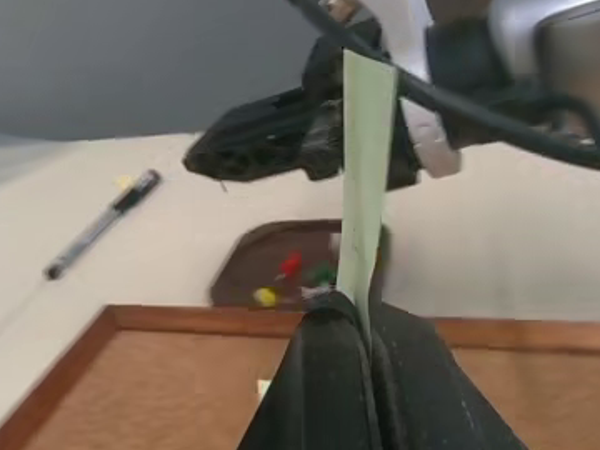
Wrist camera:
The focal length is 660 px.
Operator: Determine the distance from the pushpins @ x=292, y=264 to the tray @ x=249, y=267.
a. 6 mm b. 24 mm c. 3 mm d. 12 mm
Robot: b
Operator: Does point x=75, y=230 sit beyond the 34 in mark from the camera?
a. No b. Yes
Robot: a
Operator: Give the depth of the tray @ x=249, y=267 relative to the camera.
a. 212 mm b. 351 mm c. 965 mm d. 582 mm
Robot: b
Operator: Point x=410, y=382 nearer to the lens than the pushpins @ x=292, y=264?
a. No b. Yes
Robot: b
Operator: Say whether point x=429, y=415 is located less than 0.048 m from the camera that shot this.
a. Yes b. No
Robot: b
